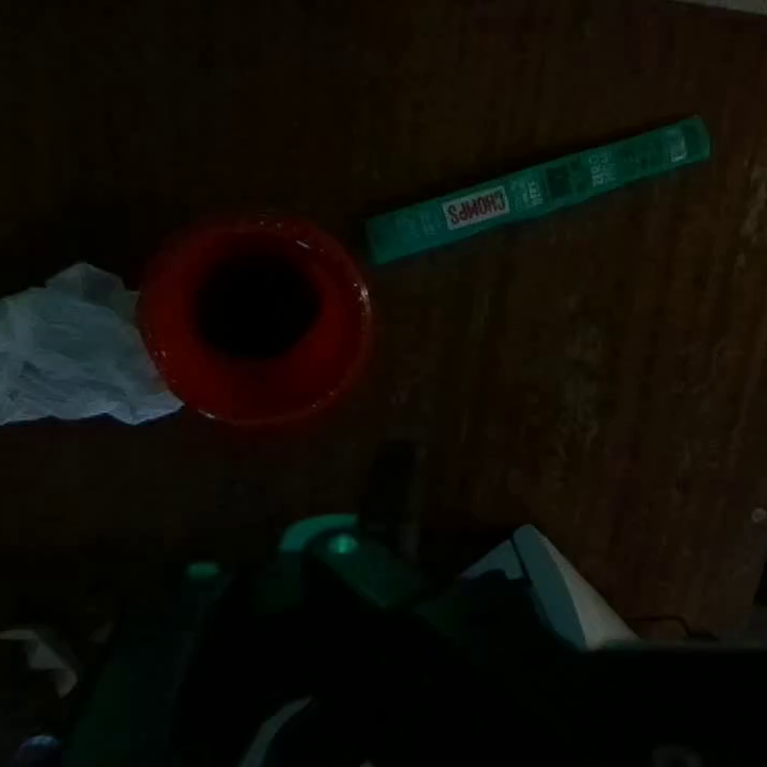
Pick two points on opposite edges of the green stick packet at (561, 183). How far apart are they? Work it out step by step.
True span ≈ 25.9 cm
Edge pixels: (368, 245), (709, 136)
Span in pixels = √((709 − 368)² + (245 − 136)²) = 358 px
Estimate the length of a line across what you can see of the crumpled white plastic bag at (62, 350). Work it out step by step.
True span ≈ 10.5 cm
Edge pixels: (60, 271), (64, 420)
Span in pixels = √((64 − 60)² + (420 − 271)²) = 149 px
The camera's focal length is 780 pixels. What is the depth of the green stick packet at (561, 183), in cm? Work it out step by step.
Distance from the camera = focal length × true span / span in pixels = 780 × 25.9 / 358 = 56.4 cm
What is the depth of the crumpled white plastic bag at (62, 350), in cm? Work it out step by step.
Distance from the camera = focal length × true span / span in pixels = 780 × 10.5 / 149 = 55.0 cm
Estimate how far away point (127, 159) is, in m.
0.499
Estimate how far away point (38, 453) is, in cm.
56.0
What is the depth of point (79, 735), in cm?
7.8
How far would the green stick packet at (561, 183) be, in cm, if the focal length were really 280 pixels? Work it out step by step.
Distance from the camera = focal length × true span / span in pixels = 280 × 25.9 / 358 = 20.3 cm
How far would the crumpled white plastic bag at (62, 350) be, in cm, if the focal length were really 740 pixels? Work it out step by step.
Distance from the camera = focal length × true span / span in pixels = 740 × 10.5 / 149 = 52.1 cm
